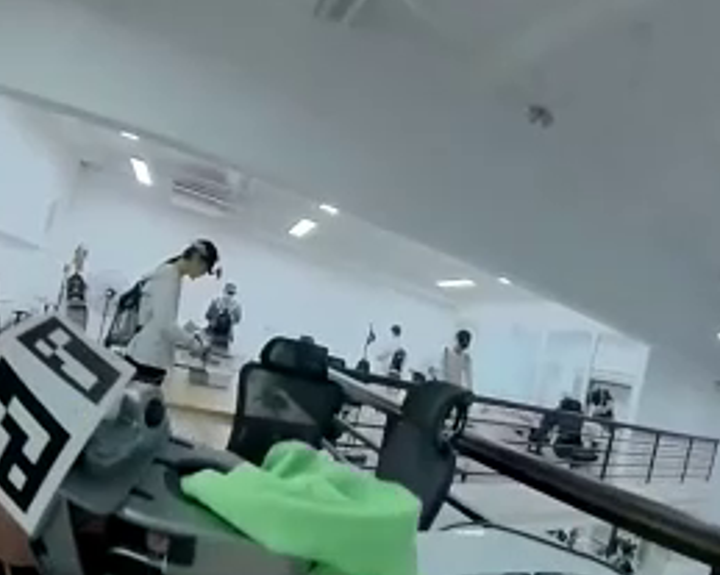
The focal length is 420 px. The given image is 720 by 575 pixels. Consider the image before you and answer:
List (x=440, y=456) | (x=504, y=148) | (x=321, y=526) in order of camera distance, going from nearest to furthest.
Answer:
(x=321, y=526) < (x=440, y=456) < (x=504, y=148)

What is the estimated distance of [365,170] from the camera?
351.9cm

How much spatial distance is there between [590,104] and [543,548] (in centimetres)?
363.4

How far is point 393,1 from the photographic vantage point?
299.4 centimetres

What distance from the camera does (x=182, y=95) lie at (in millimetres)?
3023

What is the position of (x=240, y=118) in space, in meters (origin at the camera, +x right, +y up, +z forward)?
(-0.890, 1.200, 3.169)

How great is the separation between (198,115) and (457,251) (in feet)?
7.726

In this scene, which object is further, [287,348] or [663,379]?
[663,379]

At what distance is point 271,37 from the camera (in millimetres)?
3126

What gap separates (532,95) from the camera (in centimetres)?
329.8

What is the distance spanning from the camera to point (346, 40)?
3.257 m

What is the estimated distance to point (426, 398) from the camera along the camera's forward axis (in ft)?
3.784

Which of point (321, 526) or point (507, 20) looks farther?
point (507, 20)

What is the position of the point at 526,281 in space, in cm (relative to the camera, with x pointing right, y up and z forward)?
(169.4, 9.7, 416.3)

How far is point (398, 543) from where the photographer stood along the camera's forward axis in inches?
8.29

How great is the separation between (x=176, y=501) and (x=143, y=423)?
6.2 centimetres

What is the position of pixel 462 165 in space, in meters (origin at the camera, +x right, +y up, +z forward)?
(0.856, 1.108, 3.706)

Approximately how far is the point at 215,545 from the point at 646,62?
350.4cm

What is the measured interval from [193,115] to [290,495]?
3.344 meters

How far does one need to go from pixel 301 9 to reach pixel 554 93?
6.749 feet

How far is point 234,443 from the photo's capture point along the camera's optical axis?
2043 millimetres

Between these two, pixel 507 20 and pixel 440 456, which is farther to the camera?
pixel 507 20

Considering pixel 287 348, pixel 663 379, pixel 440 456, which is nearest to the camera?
pixel 440 456
